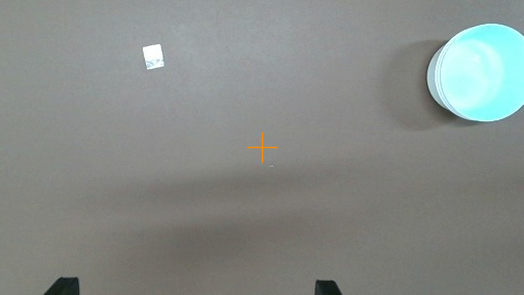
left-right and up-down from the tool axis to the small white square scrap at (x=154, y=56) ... 3.3 inches left and 5.4 inches up.
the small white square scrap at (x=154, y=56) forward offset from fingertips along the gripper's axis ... 15.1 inches.
